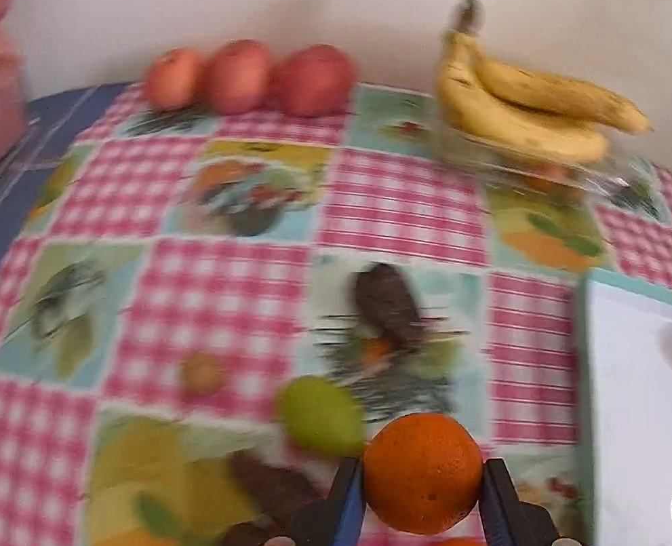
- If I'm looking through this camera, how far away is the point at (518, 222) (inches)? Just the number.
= 12.2
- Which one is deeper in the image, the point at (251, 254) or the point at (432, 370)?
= point at (251, 254)
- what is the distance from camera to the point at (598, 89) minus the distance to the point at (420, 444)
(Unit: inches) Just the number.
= 7.6
